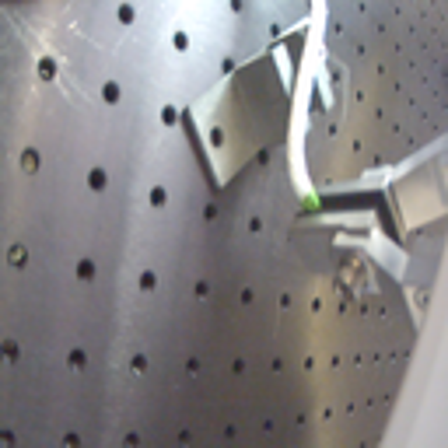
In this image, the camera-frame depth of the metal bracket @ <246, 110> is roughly 16.0 cm.
